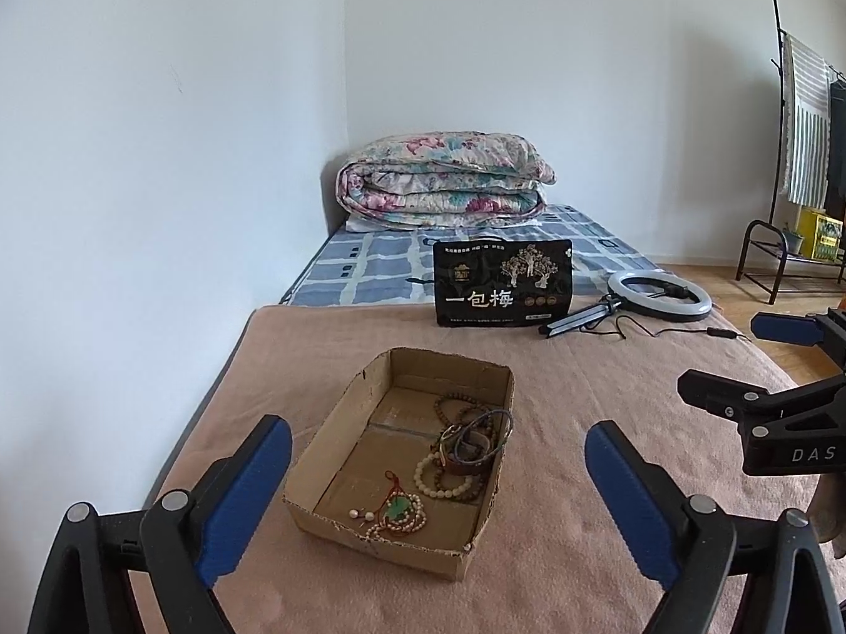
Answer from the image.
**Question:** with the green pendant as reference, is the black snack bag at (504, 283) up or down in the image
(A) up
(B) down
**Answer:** A

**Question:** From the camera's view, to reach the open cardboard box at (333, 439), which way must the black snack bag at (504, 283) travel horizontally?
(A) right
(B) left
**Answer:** B

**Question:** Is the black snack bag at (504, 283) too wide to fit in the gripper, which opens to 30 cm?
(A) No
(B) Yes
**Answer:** A

